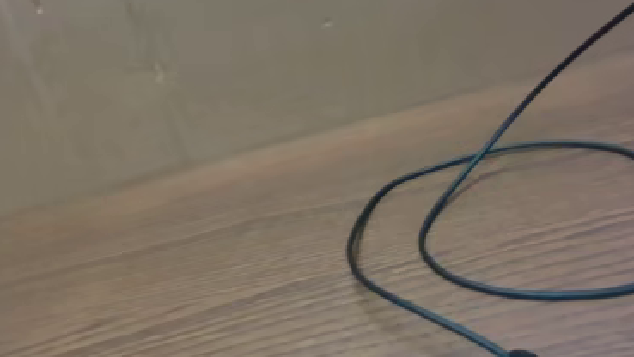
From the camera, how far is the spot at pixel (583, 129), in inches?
It's 20 in away.
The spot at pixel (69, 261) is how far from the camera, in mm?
524 mm.
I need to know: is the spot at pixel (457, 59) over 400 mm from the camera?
Yes.
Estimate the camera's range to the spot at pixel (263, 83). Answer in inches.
24 in from the camera.
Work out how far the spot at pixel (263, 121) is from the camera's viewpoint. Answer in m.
It's about 0.63 m away.
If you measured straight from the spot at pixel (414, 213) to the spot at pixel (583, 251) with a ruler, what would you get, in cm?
Somewhere around 12 cm.
